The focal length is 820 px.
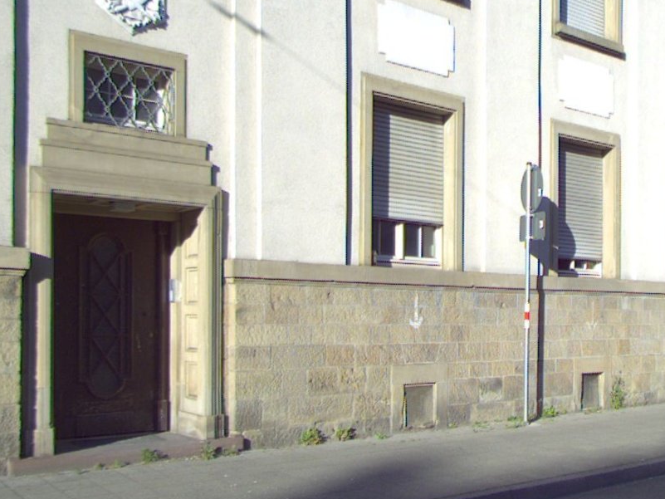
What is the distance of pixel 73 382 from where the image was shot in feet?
27.2

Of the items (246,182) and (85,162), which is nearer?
(85,162)

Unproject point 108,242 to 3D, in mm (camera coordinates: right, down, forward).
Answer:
(-2205, -51, 8621)

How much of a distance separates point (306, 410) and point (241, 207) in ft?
7.06

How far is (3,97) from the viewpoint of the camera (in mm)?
7481

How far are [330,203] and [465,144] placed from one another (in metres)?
2.22

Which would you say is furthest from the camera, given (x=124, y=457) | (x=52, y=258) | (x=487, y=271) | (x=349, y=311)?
(x=487, y=271)

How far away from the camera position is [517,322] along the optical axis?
1058 cm

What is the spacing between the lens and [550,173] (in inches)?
441

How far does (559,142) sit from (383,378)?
432cm

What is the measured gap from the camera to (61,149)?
7.75 meters

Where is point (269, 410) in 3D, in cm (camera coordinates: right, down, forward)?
(-63, 160, 855)

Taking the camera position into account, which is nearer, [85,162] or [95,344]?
[85,162]

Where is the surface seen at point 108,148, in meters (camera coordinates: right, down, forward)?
(-2.01, -0.87, 7.94)

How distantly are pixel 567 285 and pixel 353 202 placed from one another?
3.60m

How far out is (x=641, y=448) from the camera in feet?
27.1

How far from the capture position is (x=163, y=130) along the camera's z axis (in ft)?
27.9

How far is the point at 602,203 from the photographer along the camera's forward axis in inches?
479

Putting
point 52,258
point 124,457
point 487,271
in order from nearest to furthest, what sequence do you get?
1. point 124,457
2. point 52,258
3. point 487,271

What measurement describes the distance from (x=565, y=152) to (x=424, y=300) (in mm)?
3589

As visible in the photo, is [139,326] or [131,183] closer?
[131,183]

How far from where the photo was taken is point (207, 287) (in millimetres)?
8346

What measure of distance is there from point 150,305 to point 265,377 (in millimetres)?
1394
